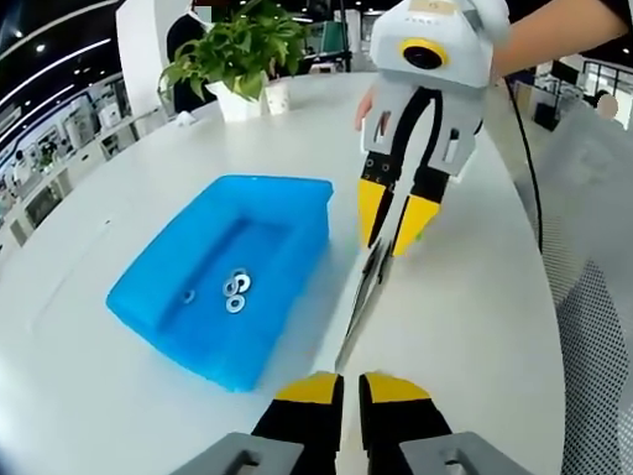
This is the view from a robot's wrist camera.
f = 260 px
I'd like to know which is nearer the camera: the spot at pixel 219,397 or the spot at pixel 231,448.
Options: the spot at pixel 231,448 | the spot at pixel 219,397
Answer:
the spot at pixel 231,448
distance from camera to the spot at pixel 393,334?
Options: 0.10 m | 0.07 m | 0.16 m
Answer:
0.16 m
Depth estimate for the spot at pixel 356,99, please.
Options: 0.44 m | 0.71 m
Answer:
0.71 m
From where this photo was taken, how far away is the spot at pixel 255,68?
Options: 1.02 m | 0.51 m | 4.11 m | 2.05 m
Answer:
0.51 m
